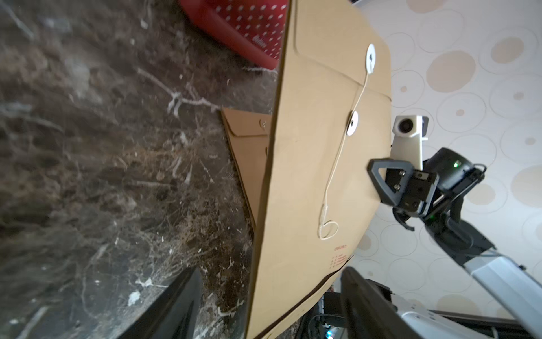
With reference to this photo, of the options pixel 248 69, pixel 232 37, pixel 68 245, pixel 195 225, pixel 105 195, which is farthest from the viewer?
pixel 248 69

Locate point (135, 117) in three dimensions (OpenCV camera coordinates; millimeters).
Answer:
(-127, -47, 181)

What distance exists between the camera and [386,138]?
10.93 inches

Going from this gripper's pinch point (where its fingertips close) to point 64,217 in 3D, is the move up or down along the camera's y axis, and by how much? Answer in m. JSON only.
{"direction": "up", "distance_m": 0.020}

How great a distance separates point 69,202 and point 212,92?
0.687 feet

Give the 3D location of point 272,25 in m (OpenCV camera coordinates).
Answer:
(0.006, -0.226, 0.316)

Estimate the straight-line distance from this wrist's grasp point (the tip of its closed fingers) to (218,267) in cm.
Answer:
15.6

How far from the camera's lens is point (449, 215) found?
12.59 inches

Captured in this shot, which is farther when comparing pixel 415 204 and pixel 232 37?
pixel 232 37

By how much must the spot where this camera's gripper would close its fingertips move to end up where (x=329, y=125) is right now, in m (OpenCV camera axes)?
(0.055, -0.088, 0.077)

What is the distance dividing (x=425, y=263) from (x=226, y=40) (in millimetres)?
816

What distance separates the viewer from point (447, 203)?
31.6 cm

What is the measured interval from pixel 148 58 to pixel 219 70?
126mm

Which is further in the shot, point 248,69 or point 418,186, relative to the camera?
point 248,69

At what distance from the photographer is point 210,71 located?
29.1cm

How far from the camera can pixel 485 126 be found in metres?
0.522

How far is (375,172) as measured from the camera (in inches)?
9.94

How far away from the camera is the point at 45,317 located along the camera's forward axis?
111 mm

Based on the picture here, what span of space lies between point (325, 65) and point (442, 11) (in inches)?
27.27

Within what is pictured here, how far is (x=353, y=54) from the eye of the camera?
169mm

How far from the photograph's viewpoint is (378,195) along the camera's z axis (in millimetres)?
291

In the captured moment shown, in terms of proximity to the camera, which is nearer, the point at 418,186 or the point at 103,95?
the point at 103,95

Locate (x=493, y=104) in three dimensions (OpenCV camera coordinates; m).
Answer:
(0.607, -0.164, 0.511)

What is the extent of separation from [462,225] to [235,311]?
14.91 inches

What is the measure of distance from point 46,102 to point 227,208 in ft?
0.609

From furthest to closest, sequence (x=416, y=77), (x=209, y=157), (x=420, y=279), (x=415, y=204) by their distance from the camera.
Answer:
(x=420, y=279)
(x=416, y=77)
(x=415, y=204)
(x=209, y=157)

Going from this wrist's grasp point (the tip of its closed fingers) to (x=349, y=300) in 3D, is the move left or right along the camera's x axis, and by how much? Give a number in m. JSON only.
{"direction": "right", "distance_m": 0.036}
